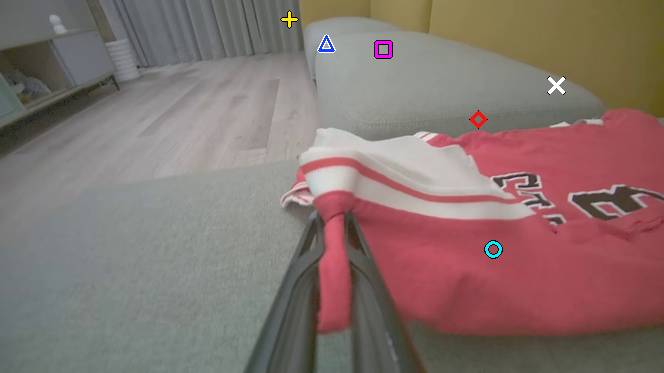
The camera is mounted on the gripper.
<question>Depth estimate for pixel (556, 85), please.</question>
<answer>500 millimetres</answer>
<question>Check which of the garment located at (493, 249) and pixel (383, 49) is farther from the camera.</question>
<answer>pixel (383, 49)</answer>
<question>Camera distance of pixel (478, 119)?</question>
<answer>447 millimetres</answer>
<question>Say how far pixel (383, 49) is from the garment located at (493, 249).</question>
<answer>855 millimetres</answer>
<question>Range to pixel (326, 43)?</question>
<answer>1194 millimetres</answer>
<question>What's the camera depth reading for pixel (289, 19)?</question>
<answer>2875 millimetres</answer>
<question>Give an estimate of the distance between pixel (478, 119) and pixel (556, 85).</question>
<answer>228 millimetres</answer>
